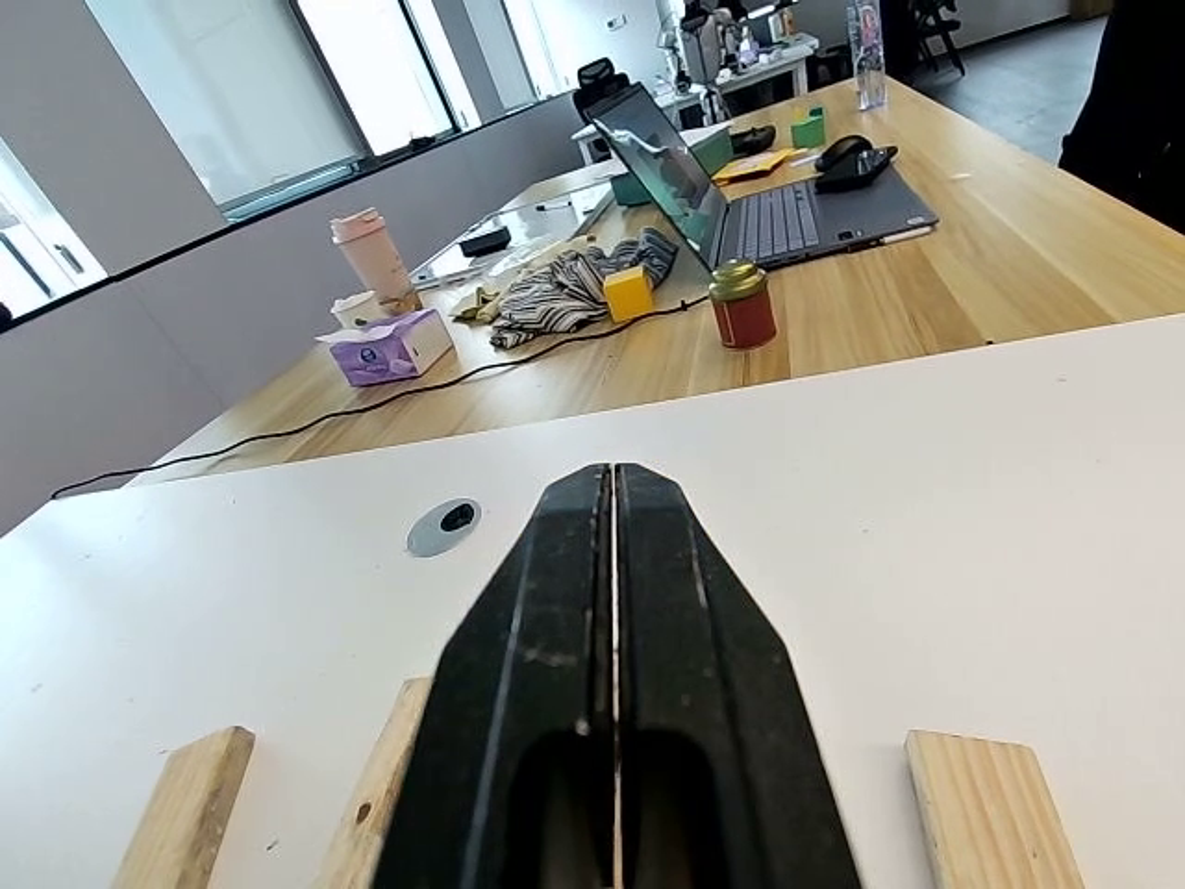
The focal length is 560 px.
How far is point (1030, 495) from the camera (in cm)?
26.8
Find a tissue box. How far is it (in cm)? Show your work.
Pixel: (389, 350)
Opposite edges: (337, 364), (448, 336)
Apparent size = sqrt((448 - 337)^2 + (364 - 336)^2) = 114 px
Physical size: about 15.1 cm
Depth = focal length * physical size / apparent size = 560 * 15.1 / 114 = 74.2 cm
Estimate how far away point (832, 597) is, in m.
0.259
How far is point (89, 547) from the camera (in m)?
0.584
